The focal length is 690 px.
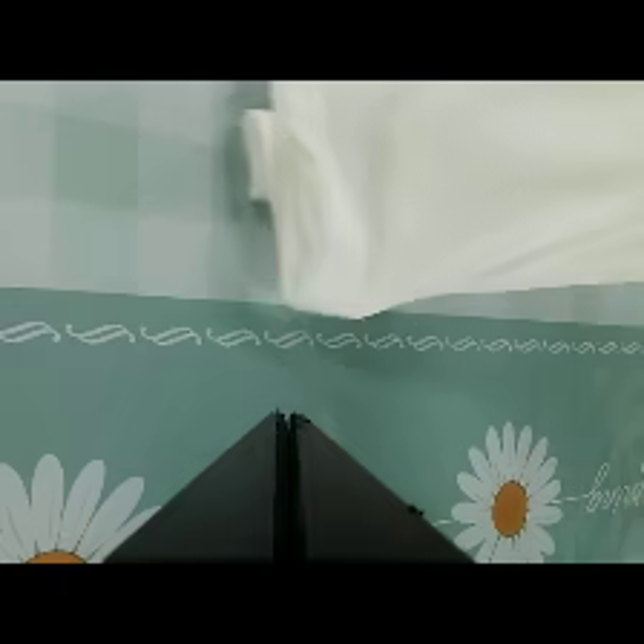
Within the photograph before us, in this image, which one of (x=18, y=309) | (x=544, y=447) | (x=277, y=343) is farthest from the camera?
(x=544, y=447)

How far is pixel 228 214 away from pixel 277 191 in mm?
34

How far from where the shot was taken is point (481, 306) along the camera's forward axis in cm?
46.3

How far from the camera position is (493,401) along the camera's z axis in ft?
1.531

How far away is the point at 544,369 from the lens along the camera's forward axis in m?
0.500

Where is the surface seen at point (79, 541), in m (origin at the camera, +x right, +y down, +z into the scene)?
(-0.097, 0.092, 0.304)

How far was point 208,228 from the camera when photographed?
346mm

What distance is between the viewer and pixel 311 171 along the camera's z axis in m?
0.378

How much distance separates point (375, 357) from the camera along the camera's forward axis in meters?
0.408

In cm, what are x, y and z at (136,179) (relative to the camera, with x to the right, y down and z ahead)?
(-7.7, -7.2, 32.5)

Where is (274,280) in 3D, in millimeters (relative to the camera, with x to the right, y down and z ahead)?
(-14, -28, 368)

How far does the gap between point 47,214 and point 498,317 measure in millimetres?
303

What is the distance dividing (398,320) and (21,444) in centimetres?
22.5

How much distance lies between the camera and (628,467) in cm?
55.8

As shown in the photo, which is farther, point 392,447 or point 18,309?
point 392,447

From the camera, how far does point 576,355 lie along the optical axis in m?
0.522

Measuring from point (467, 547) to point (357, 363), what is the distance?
0.496 feet

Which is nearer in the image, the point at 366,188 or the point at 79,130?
the point at 79,130

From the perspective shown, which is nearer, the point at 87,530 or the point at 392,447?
the point at 87,530

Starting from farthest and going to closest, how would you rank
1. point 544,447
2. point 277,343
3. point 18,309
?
point 544,447, point 277,343, point 18,309

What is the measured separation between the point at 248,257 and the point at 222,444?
0.097m

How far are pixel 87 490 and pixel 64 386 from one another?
48 mm

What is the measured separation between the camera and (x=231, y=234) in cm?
35.3
